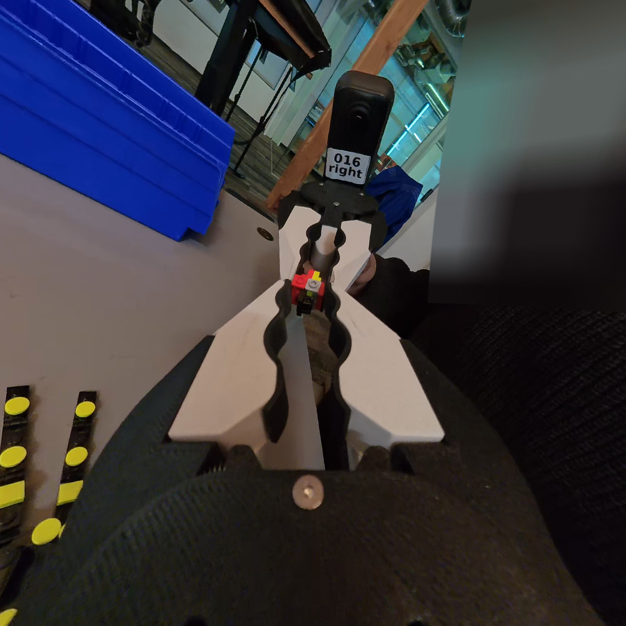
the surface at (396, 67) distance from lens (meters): 4.9
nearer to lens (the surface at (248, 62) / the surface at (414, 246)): surface at (414, 246)
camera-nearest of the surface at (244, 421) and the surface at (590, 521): surface at (244, 421)
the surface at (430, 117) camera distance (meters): 4.9
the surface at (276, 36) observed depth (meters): 1.1
